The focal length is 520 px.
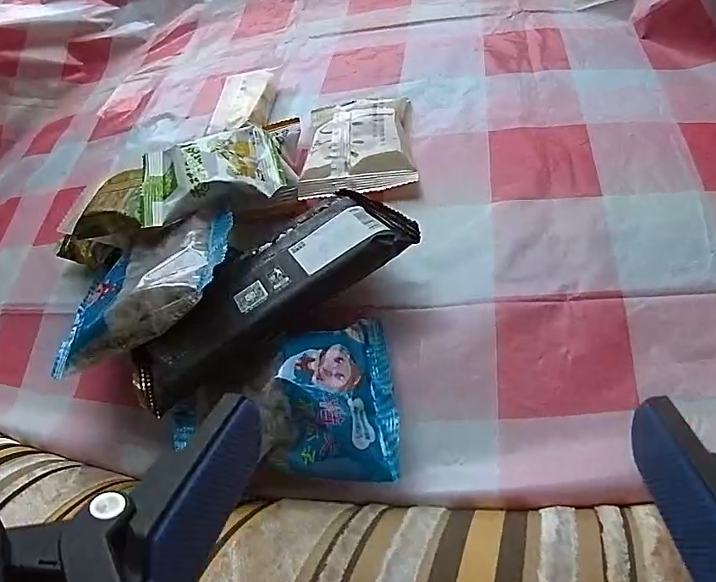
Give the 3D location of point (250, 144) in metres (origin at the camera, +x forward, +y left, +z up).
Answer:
(0.272, 0.060, 0.078)

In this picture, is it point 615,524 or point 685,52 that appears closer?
point 615,524

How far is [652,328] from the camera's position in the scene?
0.628 ft

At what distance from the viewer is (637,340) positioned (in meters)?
0.191

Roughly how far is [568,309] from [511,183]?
7.8 cm

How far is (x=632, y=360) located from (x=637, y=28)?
254 mm

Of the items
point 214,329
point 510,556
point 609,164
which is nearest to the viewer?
point 510,556

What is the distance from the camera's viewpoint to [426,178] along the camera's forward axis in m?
0.270

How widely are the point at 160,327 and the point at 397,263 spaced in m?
0.112

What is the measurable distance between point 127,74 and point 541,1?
39.4 cm

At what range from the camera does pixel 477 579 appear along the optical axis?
129mm

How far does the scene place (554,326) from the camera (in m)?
0.206

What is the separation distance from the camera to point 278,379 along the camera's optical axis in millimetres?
188

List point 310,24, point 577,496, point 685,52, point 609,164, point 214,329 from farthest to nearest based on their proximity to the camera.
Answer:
point 310,24 → point 685,52 → point 609,164 → point 214,329 → point 577,496

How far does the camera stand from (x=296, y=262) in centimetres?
21.5

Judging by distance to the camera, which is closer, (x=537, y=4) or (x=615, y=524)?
(x=615, y=524)

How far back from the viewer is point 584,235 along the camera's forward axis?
0.738 feet

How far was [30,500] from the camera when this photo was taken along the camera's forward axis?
0.593ft

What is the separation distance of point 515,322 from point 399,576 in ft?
0.390

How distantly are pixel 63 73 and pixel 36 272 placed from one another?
28.2 cm

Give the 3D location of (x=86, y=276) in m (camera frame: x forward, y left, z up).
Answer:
(0.306, 0.178, 0.007)

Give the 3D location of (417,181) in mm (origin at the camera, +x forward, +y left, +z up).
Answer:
(270, -31, 58)
